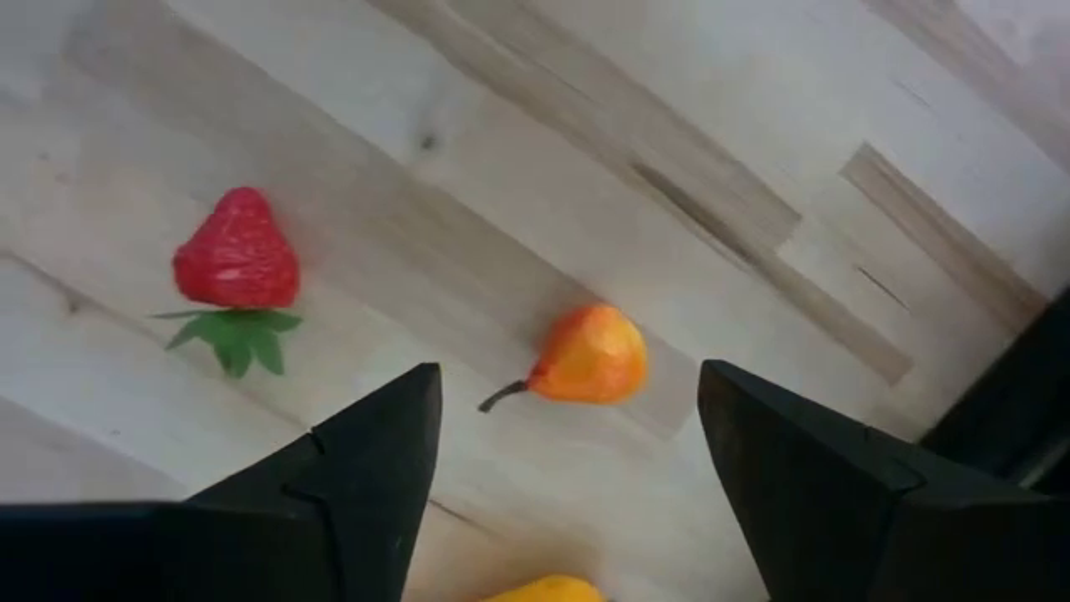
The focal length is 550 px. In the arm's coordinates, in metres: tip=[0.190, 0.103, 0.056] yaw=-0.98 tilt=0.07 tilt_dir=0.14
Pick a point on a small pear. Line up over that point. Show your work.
Small pear: pixel (585, 355)
Where the gripper would land: (560, 292)
Gap right in the picture ≈ 0.005 m
Gap up in the picture ≈ -0.011 m
Picture right, in the arm's axes = (cos(yaw), sin(yaw)) = (cos(-0.98), sin(-0.98)) = (0.557, -0.830)
Picture up, in the arm's axes = (-sin(yaw), cos(yaw)) = (0.830, 0.557)
Move = gap right × picture right + gap up × picture up = 0.005 × (0.557, -0.830) + (-0.011) × (0.830, 0.557) = (-0.006, -0.010) m
Goal = tip + move = (0.190, 0.103) + (-0.006, -0.010) = (0.184, 0.093) m
Distance to move = √((-0.006)² + (-0.010)²) = 0.012 m
Already lined up (within 0.02 m)? 0.012 < 0.02, so yes
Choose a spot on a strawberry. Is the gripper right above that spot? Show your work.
Strawberry: pixel (239, 251)
Where the gripper would land: (560, 292)
Gap right in the picture ≈ -0.087 m
Gap up in the picture ≈ 0.019 m
Picture right, in the arm's axes = (cos(yaw), sin(yaw)) = (cos(-0.98), sin(-0.98)) = (0.557, -0.830)
Picture up, in the arm's axes = (-sin(yaw), cos(yaw)) = (0.830, 0.557)
Move = gap right × picture right + gap up × picture up = -0.087 × (0.557, -0.830) + 0.019 × (0.830, 0.557) = (-0.033, 0.083) m
Goal = tip + move = (0.190, 0.103) + (-0.033, 0.083) = (0.157, 0.186) m
Distance to move = √((-0.033)² + 0.083²) = 0.089 m
Lined up (within 0.02 m)? 0.089 ≥ 0.02, so no
